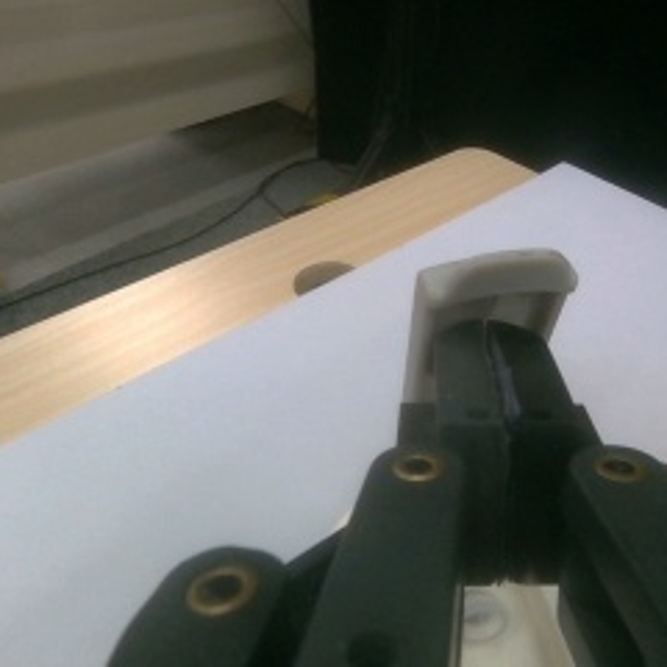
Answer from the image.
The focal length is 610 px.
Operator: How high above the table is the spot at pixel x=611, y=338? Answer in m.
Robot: 0.000
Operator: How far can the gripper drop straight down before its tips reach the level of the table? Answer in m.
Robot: 0.159
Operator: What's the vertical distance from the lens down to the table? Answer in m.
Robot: 0.241
